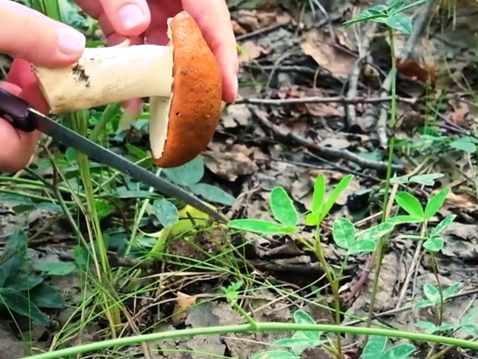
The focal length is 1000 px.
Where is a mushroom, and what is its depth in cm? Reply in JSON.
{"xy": [151, 79], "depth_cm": 39.4}
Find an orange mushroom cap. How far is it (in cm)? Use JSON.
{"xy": [190, 93], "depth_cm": 39.0}
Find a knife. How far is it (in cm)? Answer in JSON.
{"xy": [64, 135], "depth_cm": 39.3}
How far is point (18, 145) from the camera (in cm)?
37.8
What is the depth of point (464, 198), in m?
0.538
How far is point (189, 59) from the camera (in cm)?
38.7
